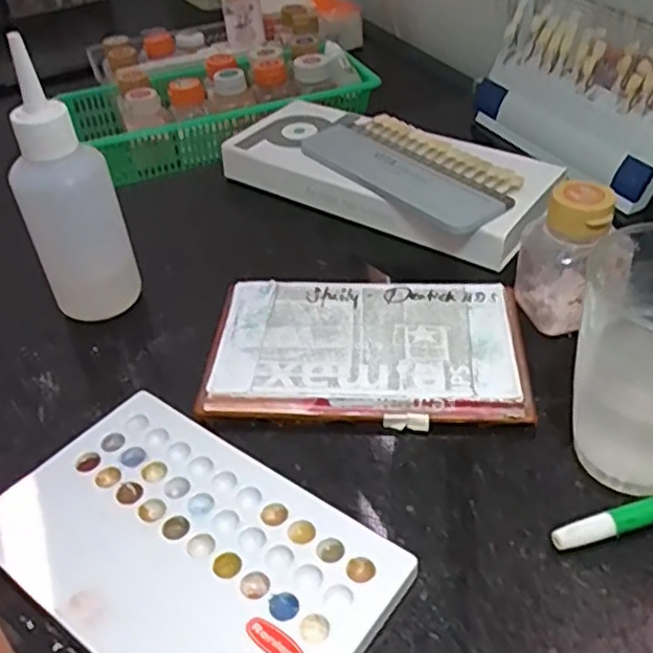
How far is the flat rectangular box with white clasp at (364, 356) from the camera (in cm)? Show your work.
Edge pixels: (207, 360), (528, 366)
Actual size ~ 15.8 cm
Apparent size = sqrt((528 - 207)**2 + (366 - 360)**2) = 321 px
Focal length ~ 700 px
Distance from the camera = focal length * actual size / apparent size = 700 * 15.8 / 321 = 34.5 cm
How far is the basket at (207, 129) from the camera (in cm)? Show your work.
Edge pixels: (80, 141), (378, 79)
Actual size ~ 29.6 cm
Apparent size = sqrt((378 - 80)**2 + (141 - 79)**2) = 304 px
Distance from the camera = focal length * actual size / apparent size = 700 * 29.6 / 304 = 68.2 cm
